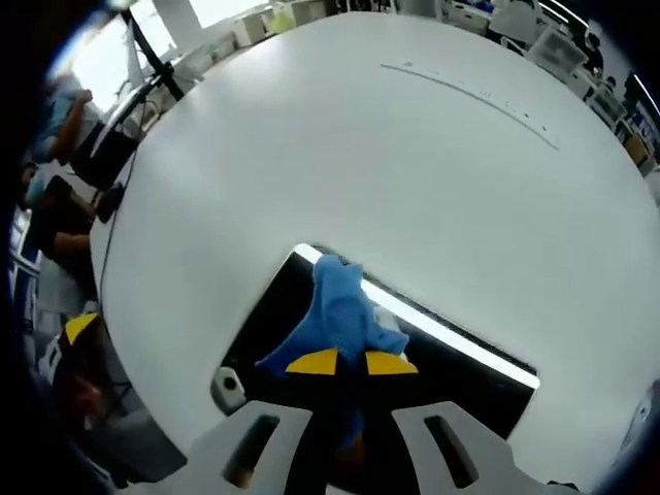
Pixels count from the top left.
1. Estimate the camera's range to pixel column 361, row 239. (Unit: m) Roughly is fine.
Around 0.16 m.
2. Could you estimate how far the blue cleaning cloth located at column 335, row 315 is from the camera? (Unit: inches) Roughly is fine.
4 in.
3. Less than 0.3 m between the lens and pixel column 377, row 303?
Yes
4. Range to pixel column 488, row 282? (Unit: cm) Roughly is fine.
Somewhere near 14 cm.
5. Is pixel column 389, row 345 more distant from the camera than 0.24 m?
No
